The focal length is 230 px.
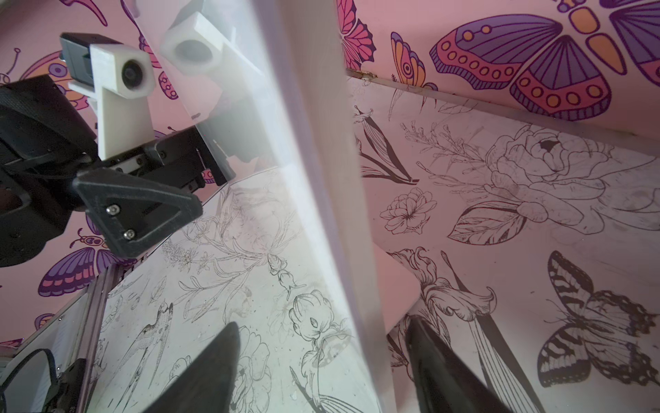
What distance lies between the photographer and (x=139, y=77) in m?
0.192

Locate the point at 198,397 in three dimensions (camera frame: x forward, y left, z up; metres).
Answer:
(0.065, 0.035, -0.051)

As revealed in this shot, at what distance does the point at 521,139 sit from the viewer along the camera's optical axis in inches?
10.51

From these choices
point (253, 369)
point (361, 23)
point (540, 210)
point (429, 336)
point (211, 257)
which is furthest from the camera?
point (361, 23)

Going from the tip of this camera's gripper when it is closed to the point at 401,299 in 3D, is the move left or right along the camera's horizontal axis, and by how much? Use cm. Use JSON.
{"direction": "right", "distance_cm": 7.6}

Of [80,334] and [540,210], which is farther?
[80,334]

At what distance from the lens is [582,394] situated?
0.505 feet

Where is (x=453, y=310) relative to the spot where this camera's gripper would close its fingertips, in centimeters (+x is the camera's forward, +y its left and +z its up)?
(11.5, -11.7, -4.1)

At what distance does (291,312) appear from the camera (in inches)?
11.16

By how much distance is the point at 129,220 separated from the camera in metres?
0.178

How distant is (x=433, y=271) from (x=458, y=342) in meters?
0.060

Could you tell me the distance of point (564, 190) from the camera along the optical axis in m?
0.221

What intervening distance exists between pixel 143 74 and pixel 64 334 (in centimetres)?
62.4

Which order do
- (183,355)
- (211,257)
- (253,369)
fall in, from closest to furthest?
1. (253,369)
2. (183,355)
3. (211,257)

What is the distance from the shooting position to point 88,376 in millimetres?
392

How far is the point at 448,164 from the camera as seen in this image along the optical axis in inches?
11.58

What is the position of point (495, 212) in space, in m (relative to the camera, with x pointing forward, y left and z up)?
(0.238, -0.176, -0.010)

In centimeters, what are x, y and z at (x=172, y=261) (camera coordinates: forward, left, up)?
(46.3, 30.3, -10.9)

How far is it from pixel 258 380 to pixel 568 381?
268 millimetres

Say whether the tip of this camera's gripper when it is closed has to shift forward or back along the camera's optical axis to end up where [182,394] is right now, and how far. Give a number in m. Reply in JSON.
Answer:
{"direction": "back", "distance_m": 0.034}

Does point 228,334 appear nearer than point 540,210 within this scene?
Yes

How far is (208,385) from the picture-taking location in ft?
0.231

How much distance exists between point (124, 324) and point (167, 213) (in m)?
0.404

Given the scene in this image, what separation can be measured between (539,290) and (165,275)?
0.552 meters

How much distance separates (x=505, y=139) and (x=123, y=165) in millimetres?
401

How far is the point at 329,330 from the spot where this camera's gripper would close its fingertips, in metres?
0.174

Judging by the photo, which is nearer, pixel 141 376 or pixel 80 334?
pixel 141 376
